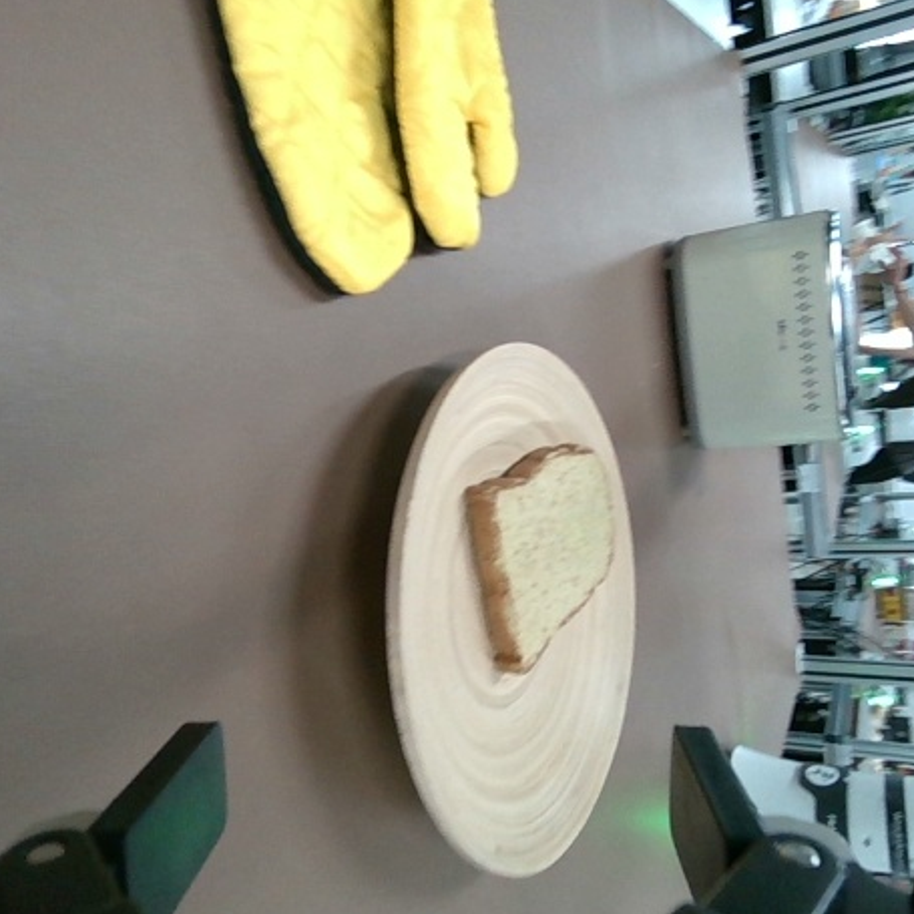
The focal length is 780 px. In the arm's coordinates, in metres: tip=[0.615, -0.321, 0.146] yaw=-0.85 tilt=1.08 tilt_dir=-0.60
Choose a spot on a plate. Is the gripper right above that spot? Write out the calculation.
Plate: pixel (511, 774)
Where the gripper would land: (28, 721)
Gap right in the image: about 0.269 m
Gap up in the image: about -0.070 m
Image right, in the arm's axes = (cos(yaw), sin(yaw)) = (cos(-0.85), sin(-0.85)) = (0.660, -0.751)
Image up, in the arm's axes = (-sin(yaw), cos(yaw)) = (0.751, 0.660)
Move = gap right * image right + gap up * image up = 0.269 * (0.660, -0.751) + (-0.070) * (0.751, 0.660) = (0.125, -0.248) m
Target = tip + move = (0.615, -0.321) + (0.125, -0.248) = (0.740, -0.569) m
Distance to move = sqrt(0.125^2 + (-0.248)^2) = 0.278 m
Lined up (within 0.02 m)? 0.278 >= 0.02, so no
